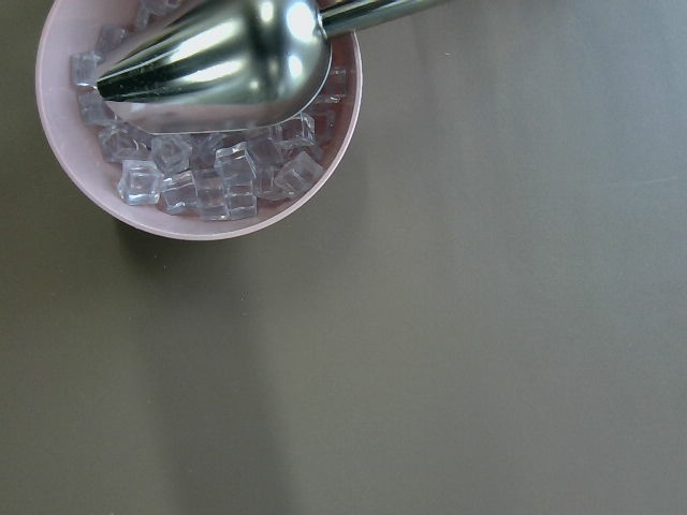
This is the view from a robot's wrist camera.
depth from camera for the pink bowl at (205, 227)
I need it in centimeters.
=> 33.4 cm
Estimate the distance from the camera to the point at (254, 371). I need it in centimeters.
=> 40.1 cm
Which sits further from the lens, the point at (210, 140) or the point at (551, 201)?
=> The point at (551, 201)
